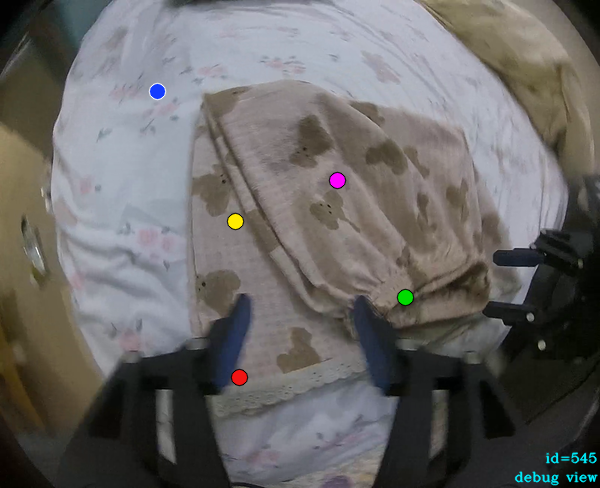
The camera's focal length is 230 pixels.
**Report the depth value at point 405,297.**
17.0 centimeters

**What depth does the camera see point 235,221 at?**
18.5 centimeters

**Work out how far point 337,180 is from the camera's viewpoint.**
19.3 centimeters

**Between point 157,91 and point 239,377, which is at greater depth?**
point 157,91

